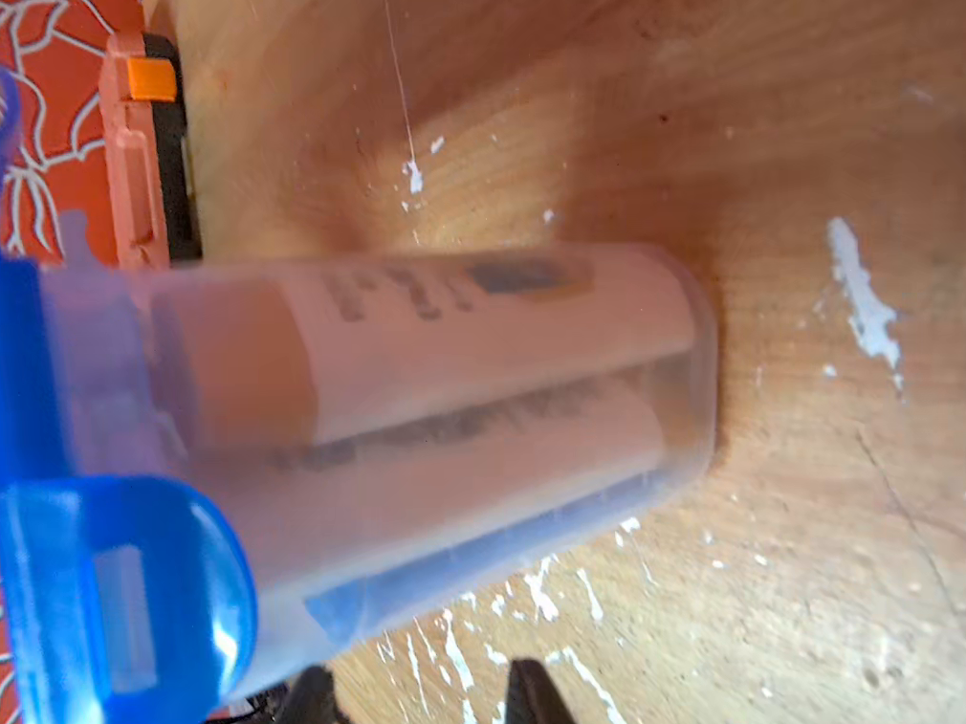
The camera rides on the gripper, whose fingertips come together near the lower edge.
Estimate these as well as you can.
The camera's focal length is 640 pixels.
Compute the distance between the fingertips and the toiletry kit at pixel [477, 338]. Answer in inches. Roughly is fine.
2
how far to strafe and how far to raise or lower to aim at the lidded tub at pixel [419, 407]
Answer in inches. Roughly is fine. Use signs: + is right and down.
[0, -1]
Would a 2.4 inches advance of the TCP along its approach vector fall short of the lidded tub at pixel [419, 407]? Yes or no?
no
